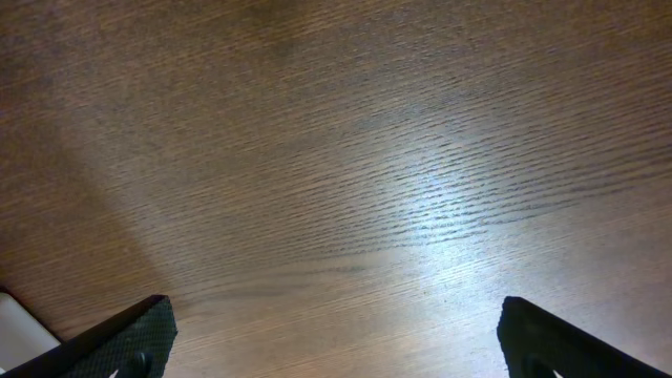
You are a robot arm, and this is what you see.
The camera's distance to point (466, 352) comes out to 25.8 cm.
Along the camera's viewing axis, point (149, 32) is 12.8 cm out.
The distance from the camera to point (646, 331) exceeds that to point (620, 39) by 12.1 cm.
